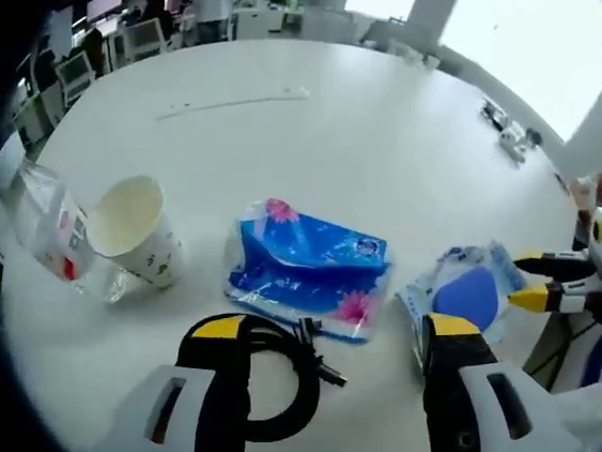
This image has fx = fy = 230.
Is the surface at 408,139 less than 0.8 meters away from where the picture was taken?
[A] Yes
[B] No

[A]

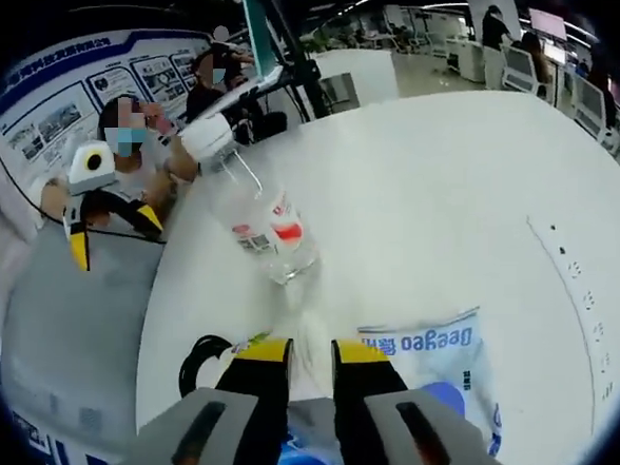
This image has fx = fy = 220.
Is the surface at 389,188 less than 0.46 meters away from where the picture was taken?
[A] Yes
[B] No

[A]

